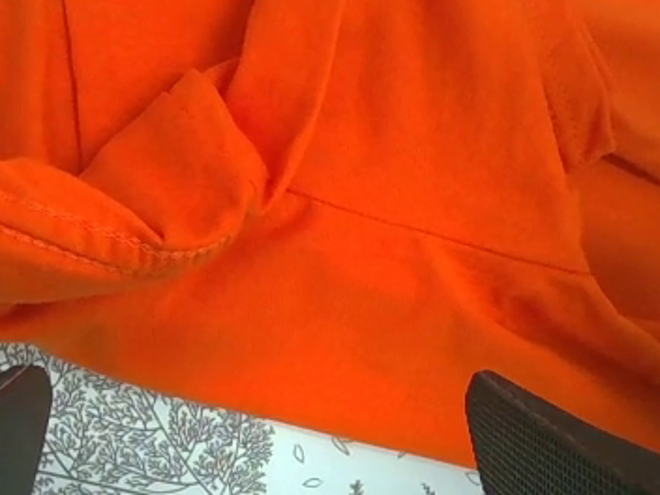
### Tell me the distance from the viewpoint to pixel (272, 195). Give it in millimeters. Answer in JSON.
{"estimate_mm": 204}

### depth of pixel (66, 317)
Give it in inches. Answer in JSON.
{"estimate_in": 7.6}

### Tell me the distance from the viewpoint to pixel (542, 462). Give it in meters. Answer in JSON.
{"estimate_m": 0.110}

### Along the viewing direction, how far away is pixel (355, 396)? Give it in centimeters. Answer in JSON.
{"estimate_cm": 25.4}

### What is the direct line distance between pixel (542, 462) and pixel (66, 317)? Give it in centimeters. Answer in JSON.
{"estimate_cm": 13.3}

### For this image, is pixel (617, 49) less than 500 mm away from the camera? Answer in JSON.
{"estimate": true}

